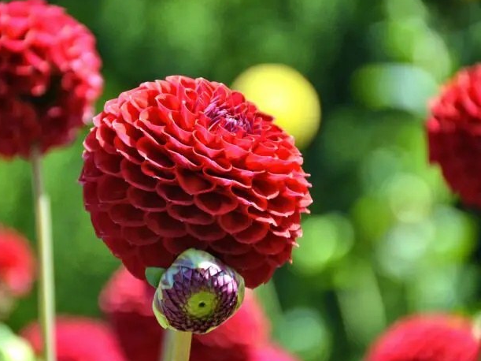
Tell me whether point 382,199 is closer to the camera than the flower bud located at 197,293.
No
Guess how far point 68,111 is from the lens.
52.1 centimetres from the camera.
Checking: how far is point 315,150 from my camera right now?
About 121.9 centimetres.
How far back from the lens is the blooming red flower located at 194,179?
Around 40.8 centimetres.
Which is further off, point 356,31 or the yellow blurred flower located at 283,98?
Point 356,31 is the farther one.
